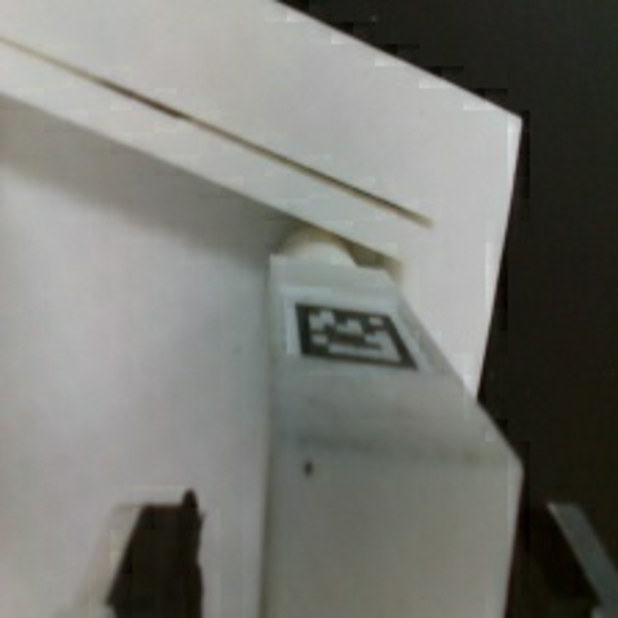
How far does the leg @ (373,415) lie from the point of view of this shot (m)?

From the lens, the leg @ (373,415) is about 0.060 metres away.

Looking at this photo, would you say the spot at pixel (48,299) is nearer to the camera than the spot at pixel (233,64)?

No

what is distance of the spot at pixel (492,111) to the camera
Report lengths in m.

From the lens, the spot at pixel (492,111) is about 0.115 metres away.

